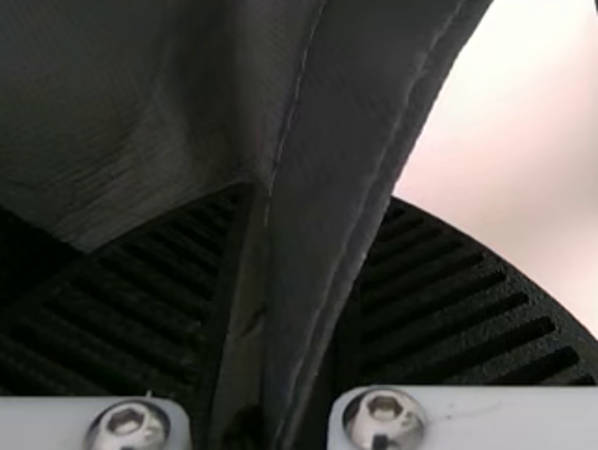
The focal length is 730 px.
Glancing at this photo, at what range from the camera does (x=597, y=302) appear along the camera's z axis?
0.473 m

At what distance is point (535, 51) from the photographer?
46.1 centimetres

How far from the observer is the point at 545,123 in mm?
461

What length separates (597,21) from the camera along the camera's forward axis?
19.63 inches

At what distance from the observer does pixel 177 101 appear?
0.228 metres

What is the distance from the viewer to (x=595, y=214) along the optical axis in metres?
0.479

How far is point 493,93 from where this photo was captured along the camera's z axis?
0.437 metres

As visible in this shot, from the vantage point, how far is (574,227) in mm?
468

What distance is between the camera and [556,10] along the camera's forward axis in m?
0.476
